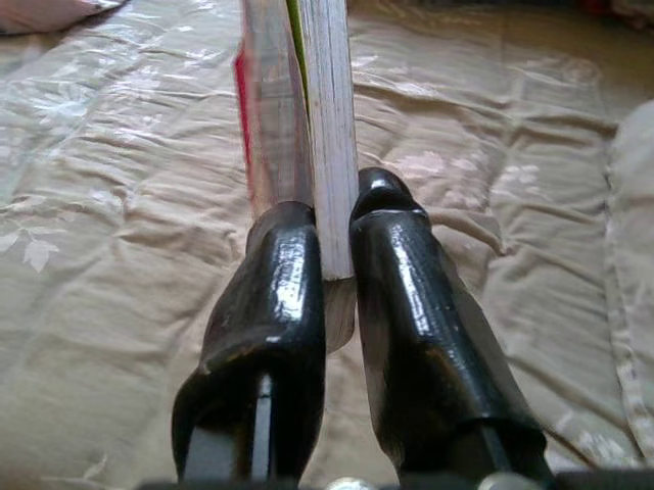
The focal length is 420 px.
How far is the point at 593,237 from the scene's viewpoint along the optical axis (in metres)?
0.36

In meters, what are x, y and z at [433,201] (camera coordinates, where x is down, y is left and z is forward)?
(-0.034, -0.096, 0.379)

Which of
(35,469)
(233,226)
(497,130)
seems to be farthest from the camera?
(497,130)

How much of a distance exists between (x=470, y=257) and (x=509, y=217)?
0.208 ft

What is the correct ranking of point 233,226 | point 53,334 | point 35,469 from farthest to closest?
point 233,226 → point 53,334 → point 35,469

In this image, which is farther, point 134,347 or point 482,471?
point 134,347

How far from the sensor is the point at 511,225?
36.9 centimetres

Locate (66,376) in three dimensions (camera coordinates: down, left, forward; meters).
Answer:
(0.094, 0.179, 0.273)

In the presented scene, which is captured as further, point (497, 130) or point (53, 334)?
point (497, 130)

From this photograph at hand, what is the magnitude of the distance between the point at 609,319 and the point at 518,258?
0.08 m

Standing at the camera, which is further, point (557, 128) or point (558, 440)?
point (557, 128)

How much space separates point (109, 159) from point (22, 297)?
0.482 ft

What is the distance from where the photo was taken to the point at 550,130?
1.425 feet

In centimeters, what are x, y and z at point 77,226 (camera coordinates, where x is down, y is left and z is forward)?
(-1.0, 21.4, 34.1)

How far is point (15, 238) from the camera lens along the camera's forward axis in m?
0.33

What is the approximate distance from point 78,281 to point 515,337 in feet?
1.10

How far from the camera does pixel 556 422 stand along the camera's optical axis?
266mm

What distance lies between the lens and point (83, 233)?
13.24 inches

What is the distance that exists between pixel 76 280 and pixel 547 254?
38.5 cm

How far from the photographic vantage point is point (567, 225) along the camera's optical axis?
1.205 ft

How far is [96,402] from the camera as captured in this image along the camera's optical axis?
0.27m

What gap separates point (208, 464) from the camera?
61mm

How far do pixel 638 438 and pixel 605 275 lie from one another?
12.6 centimetres
